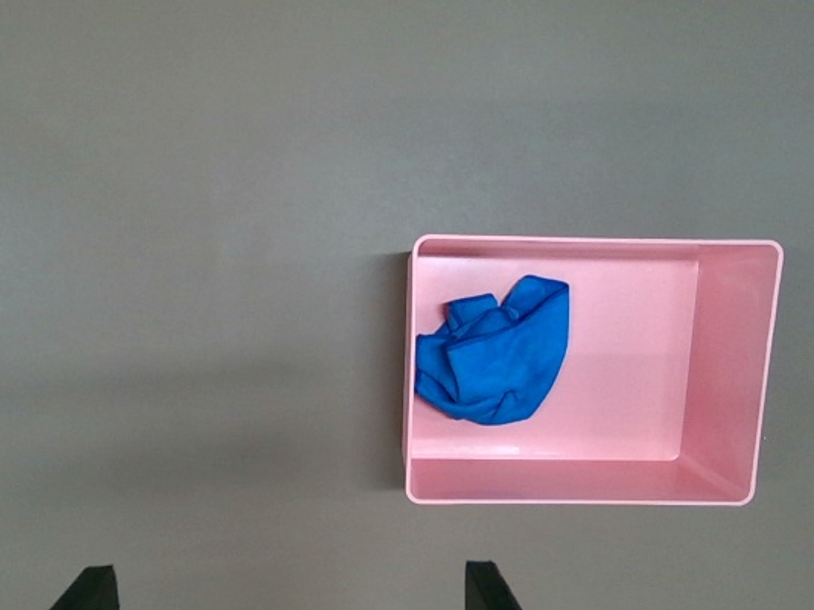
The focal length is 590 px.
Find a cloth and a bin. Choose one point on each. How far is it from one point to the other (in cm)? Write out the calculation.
Cloth: at (496, 349), depth ≈ 57.6 cm
Bin: at (731, 374), depth ≈ 56.0 cm
Difference in the image plane ≈ 22.3 cm
Depth difference = 57.6 − 56.0 = 1.6 cm
Total distance = √(difference in the image plane² + depth difference²) = √(22.3² + 1.6²) = 22.4 cm
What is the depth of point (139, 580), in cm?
65.6
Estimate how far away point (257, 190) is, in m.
0.591
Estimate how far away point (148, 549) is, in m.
0.650
